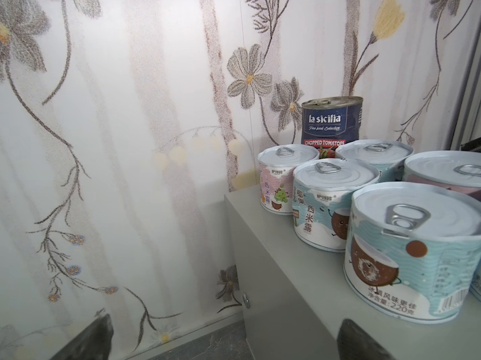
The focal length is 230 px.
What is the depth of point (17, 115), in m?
0.336
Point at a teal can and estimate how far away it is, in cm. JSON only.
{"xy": [421, 229], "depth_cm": 13.6}
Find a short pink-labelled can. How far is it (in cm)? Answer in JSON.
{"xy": [280, 158], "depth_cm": 28.1}
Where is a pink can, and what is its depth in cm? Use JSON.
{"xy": [468, 172], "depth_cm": 18.1}
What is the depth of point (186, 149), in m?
0.438
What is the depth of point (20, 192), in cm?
36.9
